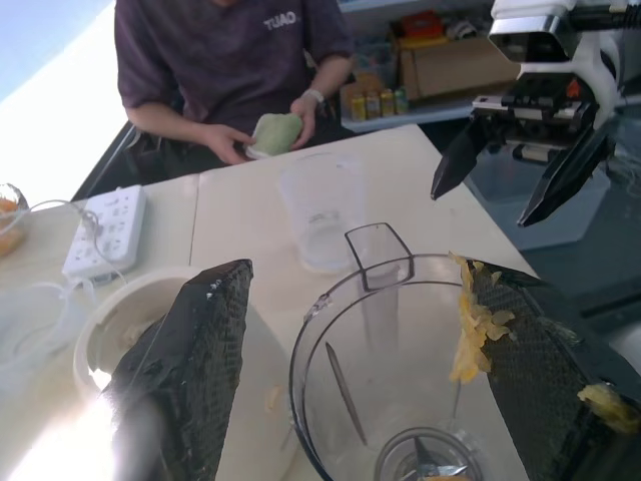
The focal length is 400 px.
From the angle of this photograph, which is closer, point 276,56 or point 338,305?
point 338,305

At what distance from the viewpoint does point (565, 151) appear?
9.03 inches

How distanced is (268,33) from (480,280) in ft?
3.130

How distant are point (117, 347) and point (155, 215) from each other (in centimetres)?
38.6

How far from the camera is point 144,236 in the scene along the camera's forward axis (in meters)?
0.569

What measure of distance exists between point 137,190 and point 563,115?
0.576m

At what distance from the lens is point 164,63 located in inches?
35.91

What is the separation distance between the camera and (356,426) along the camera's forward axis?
11.38 inches

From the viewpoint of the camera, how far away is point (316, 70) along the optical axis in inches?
39.60

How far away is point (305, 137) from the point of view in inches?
34.47

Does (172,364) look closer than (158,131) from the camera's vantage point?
Yes

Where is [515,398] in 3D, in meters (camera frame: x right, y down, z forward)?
(0.039, 0.031, 0.077)

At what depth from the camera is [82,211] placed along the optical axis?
529mm

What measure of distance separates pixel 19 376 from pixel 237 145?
0.642 metres

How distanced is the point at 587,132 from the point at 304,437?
23.4 centimetres

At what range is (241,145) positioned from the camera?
0.925 m

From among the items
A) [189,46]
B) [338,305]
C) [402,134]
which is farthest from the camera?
[189,46]

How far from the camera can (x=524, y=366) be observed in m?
0.073

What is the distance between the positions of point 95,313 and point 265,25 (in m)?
0.825

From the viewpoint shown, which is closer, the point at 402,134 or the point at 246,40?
the point at 402,134

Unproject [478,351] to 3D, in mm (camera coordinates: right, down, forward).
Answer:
(36, 25, 89)

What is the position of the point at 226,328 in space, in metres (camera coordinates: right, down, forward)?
(-0.018, 0.018, 0.080)

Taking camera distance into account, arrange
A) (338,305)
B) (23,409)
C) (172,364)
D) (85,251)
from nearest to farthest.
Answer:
1. (172,364)
2. (338,305)
3. (23,409)
4. (85,251)
